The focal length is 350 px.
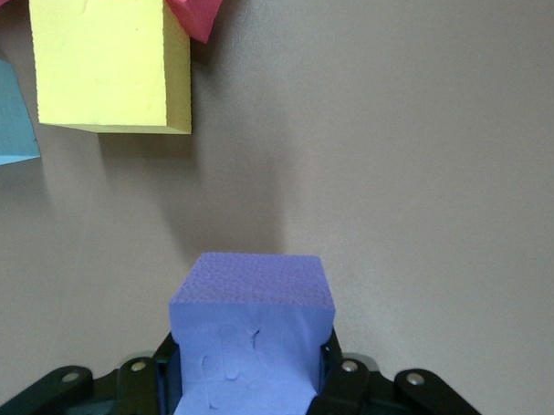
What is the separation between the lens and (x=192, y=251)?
0.801ft

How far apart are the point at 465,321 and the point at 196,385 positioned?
212 millimetres

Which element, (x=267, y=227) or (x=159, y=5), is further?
(x=267, y=227)

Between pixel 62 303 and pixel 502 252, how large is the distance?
315mm

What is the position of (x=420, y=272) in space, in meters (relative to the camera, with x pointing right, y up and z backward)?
(0.102, -0.046, -0.250)

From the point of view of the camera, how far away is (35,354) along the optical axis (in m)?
0.251

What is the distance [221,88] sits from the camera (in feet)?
0.754

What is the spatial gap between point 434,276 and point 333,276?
73 mm

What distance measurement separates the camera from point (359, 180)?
240 mm

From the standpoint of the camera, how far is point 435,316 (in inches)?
10.05

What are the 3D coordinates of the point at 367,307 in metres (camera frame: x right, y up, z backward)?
(0.065, -0.072, -0.253)

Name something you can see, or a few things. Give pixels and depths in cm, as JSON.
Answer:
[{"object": "purple block", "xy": [250, 342], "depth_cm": 12.6}]

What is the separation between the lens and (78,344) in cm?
25.1

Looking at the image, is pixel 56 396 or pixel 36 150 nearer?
pixel 56 396

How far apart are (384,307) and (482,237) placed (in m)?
0.085

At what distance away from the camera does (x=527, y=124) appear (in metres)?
0.238

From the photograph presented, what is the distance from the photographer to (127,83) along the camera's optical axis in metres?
0.171

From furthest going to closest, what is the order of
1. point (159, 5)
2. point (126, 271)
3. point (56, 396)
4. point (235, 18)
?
point (126, 271), point (235, 18), point (159, 5), point (56, 396)
